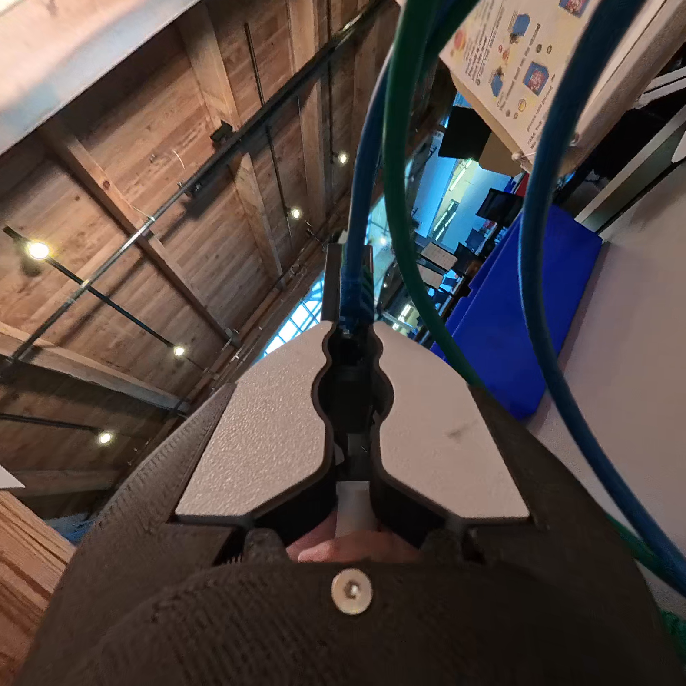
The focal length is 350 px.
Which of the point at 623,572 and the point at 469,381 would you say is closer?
the point at 623,572

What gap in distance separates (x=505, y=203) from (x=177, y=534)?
191.37 inches

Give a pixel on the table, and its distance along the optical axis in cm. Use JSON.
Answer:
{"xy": [680, 381], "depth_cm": 18.1}

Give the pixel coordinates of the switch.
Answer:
(332, 282)

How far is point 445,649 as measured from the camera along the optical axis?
0.044 metres

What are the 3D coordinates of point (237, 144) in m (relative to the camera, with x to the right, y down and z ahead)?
(-0.927, -1.765, 3.179)

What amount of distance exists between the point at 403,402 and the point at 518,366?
291mm

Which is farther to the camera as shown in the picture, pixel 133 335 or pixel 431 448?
pixel 133 335

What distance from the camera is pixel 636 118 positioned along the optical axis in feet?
4.909

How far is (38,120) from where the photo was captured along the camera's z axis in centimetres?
128.5

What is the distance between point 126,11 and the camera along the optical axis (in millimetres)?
1360

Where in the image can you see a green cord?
(400,156)

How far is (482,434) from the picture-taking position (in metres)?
0.079

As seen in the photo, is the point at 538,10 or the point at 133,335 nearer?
the point at 538,10

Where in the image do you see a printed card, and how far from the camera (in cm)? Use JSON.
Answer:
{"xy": [536, 29], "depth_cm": 33.5}

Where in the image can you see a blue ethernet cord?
(357, 219)

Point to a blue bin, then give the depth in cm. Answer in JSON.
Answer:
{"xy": [518, 336], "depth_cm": 34.7}

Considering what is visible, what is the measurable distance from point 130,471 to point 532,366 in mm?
5877

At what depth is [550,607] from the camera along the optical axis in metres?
0.047

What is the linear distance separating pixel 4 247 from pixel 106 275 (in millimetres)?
820

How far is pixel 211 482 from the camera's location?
70mm

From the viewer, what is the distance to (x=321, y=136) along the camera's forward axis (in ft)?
14.479

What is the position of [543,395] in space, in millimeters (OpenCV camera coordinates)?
(194, 51, 329)
